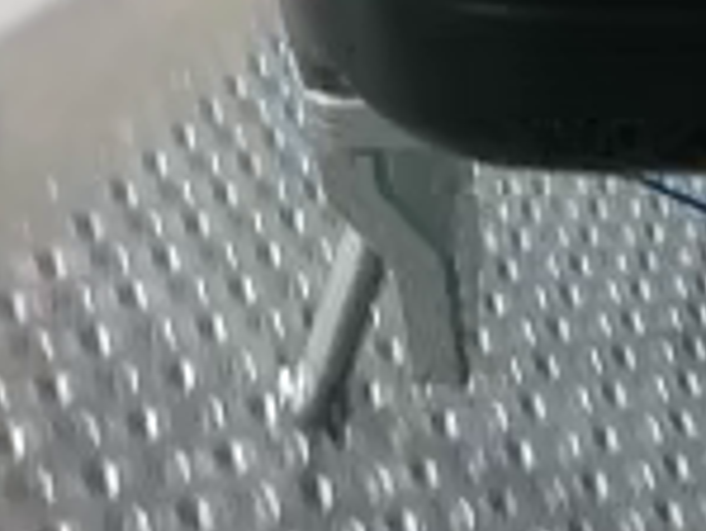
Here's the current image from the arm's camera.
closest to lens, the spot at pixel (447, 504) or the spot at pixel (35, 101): the spot at pixel (447, 504)
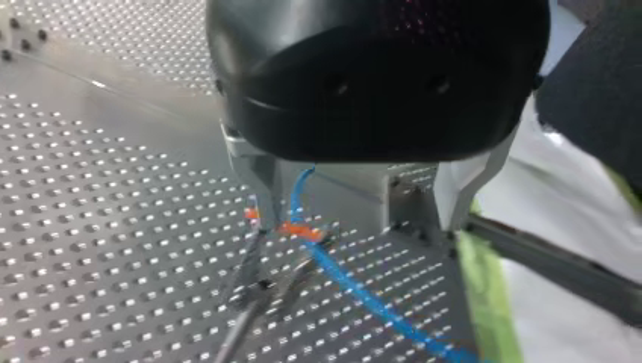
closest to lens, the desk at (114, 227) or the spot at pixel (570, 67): the desk at (114, 227)
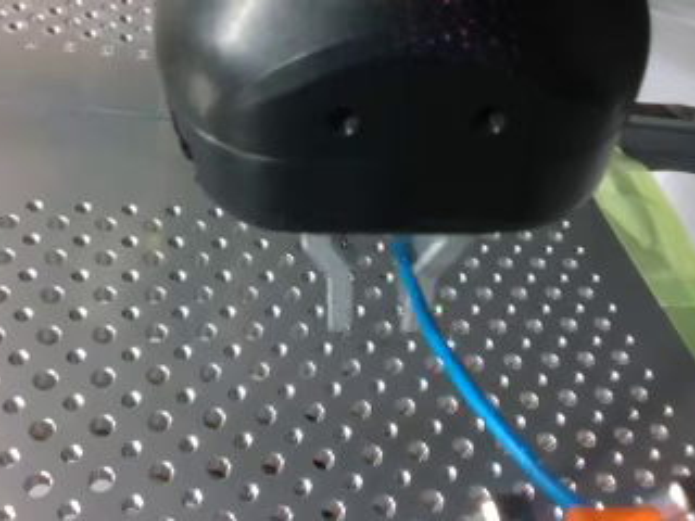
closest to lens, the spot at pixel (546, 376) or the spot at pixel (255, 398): the spot at pixel (255, 398)
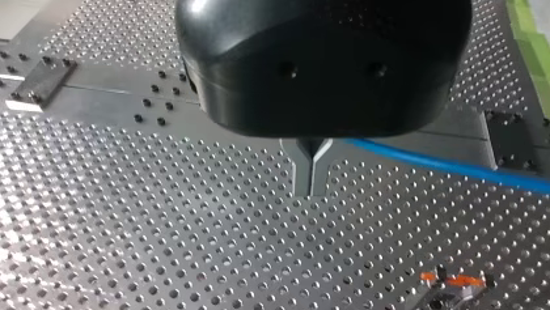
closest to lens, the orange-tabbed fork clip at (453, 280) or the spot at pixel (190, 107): the orange-tabbed fork clip at (453, 280)
